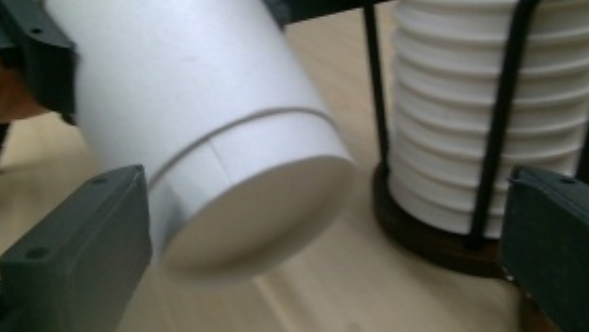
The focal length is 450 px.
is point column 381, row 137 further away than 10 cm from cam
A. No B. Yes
B

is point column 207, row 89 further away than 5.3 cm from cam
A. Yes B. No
A

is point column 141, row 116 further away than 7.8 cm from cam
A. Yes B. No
A

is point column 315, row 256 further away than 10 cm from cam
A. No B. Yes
B

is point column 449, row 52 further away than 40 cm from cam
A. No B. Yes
A

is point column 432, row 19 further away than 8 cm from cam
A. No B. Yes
B

